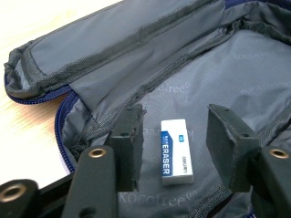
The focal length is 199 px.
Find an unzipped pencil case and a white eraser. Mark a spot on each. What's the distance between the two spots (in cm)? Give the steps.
Unzipped pencil case: pixel (254, 69), depth ~ 17.4 cm
White eraser: pixel (174, 152), depth ~ 12.2 cm
Offset across the image ~ 9.8 cm
Depth offset = 17.4 - 12.2 = 5.2 cm
Straight-line distance = sqrt(offset across the image**2 + depth offset**2) = sqrt(9.8**2 + 5.2**2) = 11.1 cm
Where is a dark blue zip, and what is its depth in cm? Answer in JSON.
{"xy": [60, 119], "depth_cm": 12.0}
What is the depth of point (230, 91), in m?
0.162
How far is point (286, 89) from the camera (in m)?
0.154
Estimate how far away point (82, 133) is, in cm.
13.9
